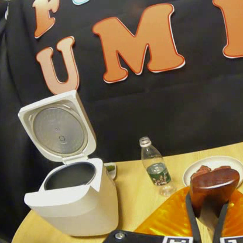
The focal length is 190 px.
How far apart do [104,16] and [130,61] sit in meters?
0.272

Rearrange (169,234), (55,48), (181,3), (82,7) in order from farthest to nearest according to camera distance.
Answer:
(55,48) > (82,7) > (181,3) > (169,234)

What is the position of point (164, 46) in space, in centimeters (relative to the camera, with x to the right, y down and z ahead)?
(15.3, -33.0, 66.8)

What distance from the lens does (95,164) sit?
1.915 ft

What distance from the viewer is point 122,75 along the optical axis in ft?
2.561

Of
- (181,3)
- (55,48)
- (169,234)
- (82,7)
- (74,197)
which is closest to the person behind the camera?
(169,234)

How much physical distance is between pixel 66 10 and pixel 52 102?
1.983 feet

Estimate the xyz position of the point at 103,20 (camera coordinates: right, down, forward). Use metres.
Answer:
(-0.122, -0.476, 0.717)

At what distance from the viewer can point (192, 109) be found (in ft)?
2.398

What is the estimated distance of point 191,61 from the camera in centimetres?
65.5

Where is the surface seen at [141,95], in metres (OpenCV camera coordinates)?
(0.084, -0.123, 0.787)

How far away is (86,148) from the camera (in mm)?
621

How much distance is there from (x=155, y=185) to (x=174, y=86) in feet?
1.446

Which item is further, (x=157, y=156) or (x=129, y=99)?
(x=129, y=99)

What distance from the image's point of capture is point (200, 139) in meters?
0.773

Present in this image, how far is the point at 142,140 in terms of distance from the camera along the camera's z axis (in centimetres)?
50.0

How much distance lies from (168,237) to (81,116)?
0.517m

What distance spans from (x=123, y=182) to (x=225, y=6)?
34.35 inches

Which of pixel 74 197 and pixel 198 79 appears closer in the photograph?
pixel 74 197

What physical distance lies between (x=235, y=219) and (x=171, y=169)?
59.9 cm

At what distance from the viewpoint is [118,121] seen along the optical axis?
2.886 feet

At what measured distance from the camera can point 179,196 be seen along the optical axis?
124mm
